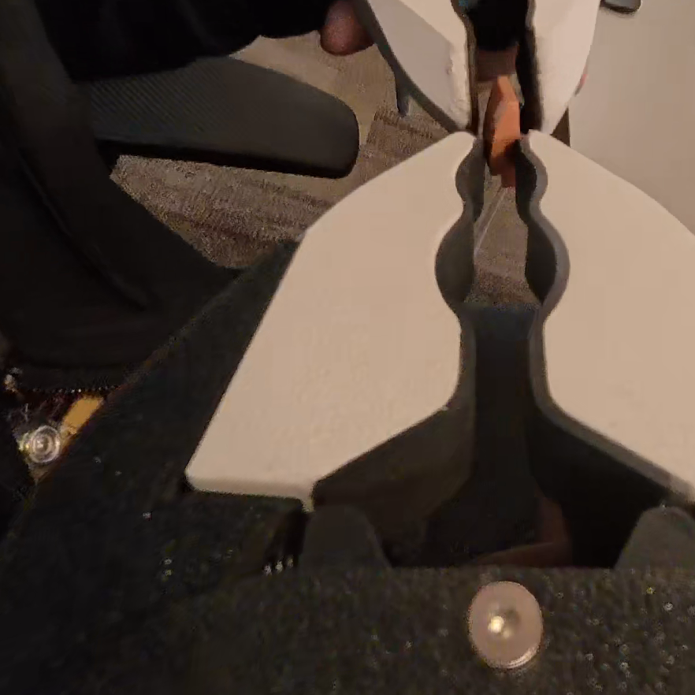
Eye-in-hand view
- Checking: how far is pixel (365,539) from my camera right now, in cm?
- Around 6.5 cm
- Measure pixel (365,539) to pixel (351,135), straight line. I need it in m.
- Around 0.382 m
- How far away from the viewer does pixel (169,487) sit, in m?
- Around 0.074 m
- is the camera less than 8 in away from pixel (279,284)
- Yes
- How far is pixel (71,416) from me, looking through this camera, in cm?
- Around 21.0 cm
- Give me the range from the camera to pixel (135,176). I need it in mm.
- Around 1274 mm
